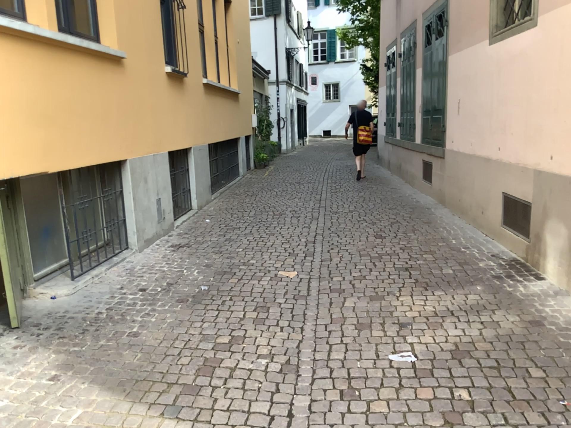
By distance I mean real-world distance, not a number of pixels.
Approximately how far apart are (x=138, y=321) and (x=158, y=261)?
1458 millimetres

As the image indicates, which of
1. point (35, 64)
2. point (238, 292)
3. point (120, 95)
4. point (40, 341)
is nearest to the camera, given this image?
point (40, 341)

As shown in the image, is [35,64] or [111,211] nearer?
[35,64]

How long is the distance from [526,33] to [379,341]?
3153 mm

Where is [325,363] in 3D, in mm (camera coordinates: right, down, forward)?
(273, 908, 2875)

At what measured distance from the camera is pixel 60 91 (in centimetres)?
381

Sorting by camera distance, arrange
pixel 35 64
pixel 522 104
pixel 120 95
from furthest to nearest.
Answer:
pixel 120 95 > pixel 522 104 > pixel 35 64

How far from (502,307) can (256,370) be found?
1.90 m

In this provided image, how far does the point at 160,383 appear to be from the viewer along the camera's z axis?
268 cm

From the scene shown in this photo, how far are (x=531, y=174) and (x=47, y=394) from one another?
413 centimetres

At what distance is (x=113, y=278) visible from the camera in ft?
14.3

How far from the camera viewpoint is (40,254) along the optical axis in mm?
4051

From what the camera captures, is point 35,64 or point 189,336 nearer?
point 189,336

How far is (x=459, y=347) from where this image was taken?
2.94m

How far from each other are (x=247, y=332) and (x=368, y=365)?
0.90 m

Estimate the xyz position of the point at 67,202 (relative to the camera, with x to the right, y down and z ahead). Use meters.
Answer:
(-1.85, -0.10, 4.09)

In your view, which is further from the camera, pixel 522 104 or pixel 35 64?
pixel 522 104

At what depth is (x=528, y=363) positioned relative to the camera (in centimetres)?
272

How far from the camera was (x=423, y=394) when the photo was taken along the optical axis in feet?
8.19

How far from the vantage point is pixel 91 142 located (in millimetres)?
4273

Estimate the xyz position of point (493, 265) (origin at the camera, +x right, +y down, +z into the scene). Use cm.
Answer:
(197, 47, 439)

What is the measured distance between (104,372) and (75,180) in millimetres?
2045

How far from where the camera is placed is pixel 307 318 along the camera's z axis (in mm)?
3506
